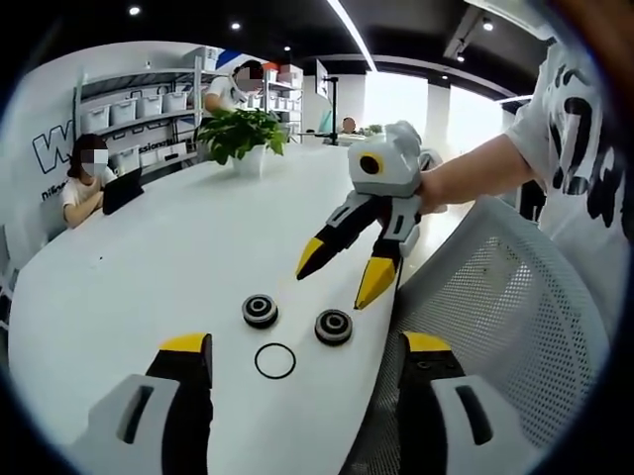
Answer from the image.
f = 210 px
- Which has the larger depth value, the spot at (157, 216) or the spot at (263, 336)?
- Of the two, the spot at (157, 216) and the spot at (263, 336), the farther is the spot at (157, 216).
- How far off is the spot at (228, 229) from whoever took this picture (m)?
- Seen from the camera, the spot at (228, 229) lies at a depth of 0.429 m.
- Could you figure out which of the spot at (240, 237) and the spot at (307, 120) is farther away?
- Between the spot at (307, 120) and the spot at (240, 237), the one that lies farther from the camera is the spot at (307, 120).
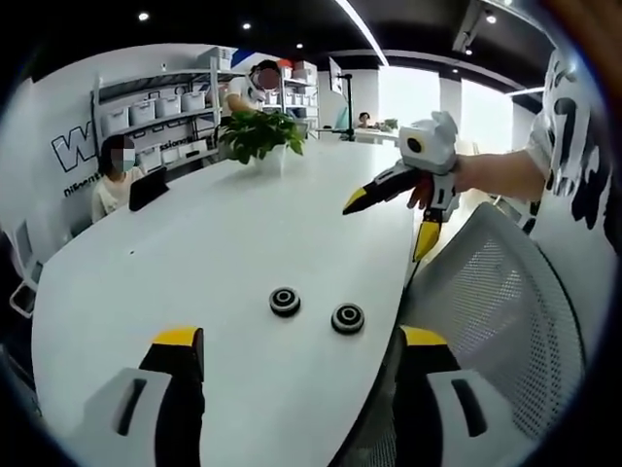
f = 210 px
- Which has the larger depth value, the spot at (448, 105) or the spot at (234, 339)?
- Of the two, the spot at (448, 105) and the spot at (234, 339), the farther is the spot at (448, 105).
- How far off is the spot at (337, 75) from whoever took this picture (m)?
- Seen from the camera, the spot at (337, 75) lies at a depth of 1.582 m.
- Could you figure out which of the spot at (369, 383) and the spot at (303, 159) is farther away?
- Between the spot at (303, 159) and the spot at (369, 383), the one that lies farther from the camera is the spot at (303, 159).
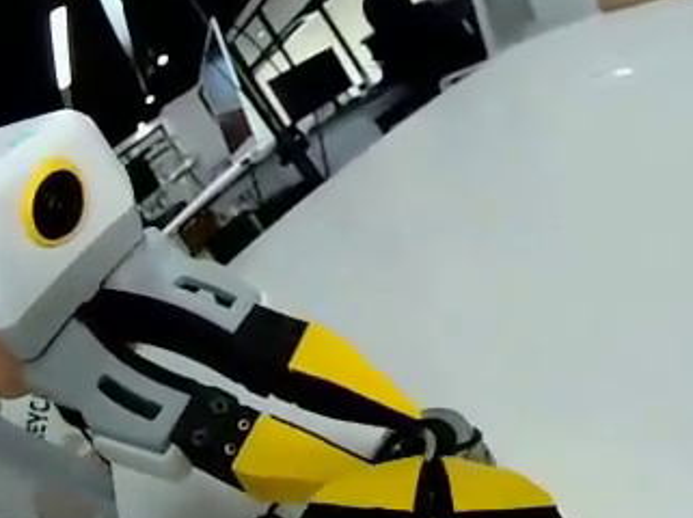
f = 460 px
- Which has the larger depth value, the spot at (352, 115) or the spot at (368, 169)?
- Of the two, the spot at (352, 115) and the spot at (368, 169), the farther is the spot at (352, 115).
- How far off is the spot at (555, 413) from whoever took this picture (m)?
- Seen from the camera, the spot at (555, 413) lies at a depth of 0.137 m.
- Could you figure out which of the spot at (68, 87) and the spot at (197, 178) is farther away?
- Between the spot at (197, 178) and the spot at (68, 87), the one that lies farther from the camera is the spot at (197, 178).
